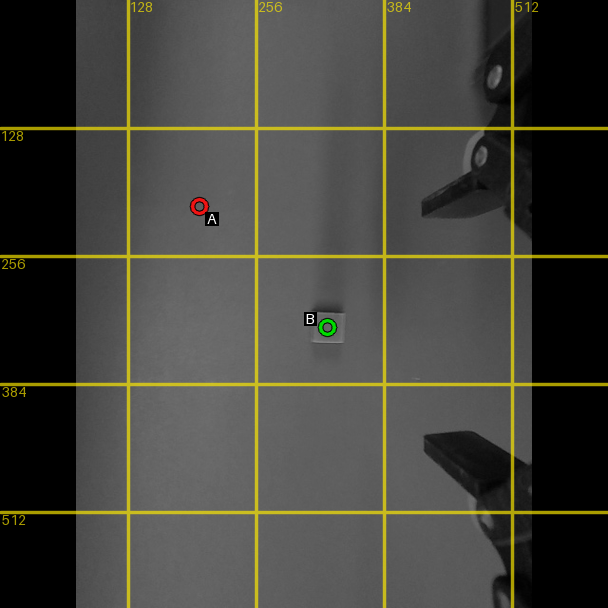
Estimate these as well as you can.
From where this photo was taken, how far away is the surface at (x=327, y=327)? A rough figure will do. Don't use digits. forty-four centimetres
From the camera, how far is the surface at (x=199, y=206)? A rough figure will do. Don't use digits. forty-four centimetres
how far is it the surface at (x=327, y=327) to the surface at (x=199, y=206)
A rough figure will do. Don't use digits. twenty-one centimetres
